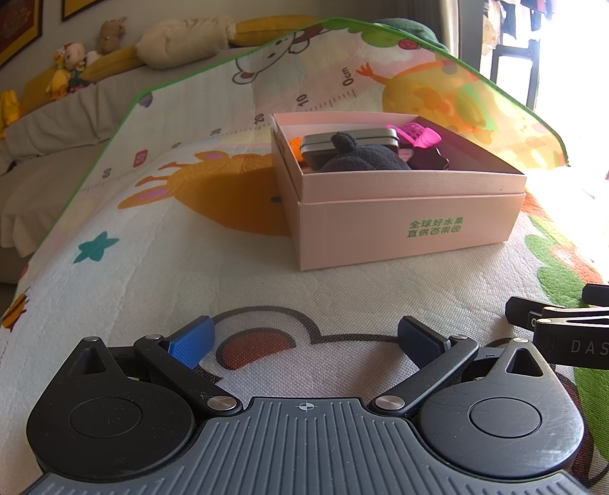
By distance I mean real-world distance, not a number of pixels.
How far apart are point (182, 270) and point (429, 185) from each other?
178 mm

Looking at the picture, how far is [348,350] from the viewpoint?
5.64 inches

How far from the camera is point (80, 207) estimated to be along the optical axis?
485 mm

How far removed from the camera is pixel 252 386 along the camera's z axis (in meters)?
0.126

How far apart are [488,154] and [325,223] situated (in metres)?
0.181

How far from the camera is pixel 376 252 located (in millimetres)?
193

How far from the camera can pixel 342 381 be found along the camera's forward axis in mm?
129

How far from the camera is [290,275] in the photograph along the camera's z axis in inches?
7.45

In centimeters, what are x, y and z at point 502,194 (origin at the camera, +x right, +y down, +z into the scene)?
(15.7, -4.5, 18.4)

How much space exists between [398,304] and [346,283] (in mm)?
37

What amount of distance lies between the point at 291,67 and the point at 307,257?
53.5cm

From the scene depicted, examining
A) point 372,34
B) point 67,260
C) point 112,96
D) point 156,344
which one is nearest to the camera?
point 156,344

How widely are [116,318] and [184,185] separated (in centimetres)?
18.1

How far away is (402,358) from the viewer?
138 millimetres

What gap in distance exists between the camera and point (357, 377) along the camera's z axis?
0.130 m

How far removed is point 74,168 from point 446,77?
109.9 centimetres

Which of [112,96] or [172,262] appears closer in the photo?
[172,262]

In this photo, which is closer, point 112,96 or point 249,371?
point 249,371

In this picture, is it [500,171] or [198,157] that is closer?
[500,171]

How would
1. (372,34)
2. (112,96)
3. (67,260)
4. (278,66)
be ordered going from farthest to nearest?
(112,96), (278,66), (372,34), (67,260)

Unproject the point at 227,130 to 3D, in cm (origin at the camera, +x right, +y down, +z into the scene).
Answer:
(-16.9, -26.2, 56.3)

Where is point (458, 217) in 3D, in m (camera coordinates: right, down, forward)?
(0.113, -0.024, 0.187)

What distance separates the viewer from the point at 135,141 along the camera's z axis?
59.0 cm
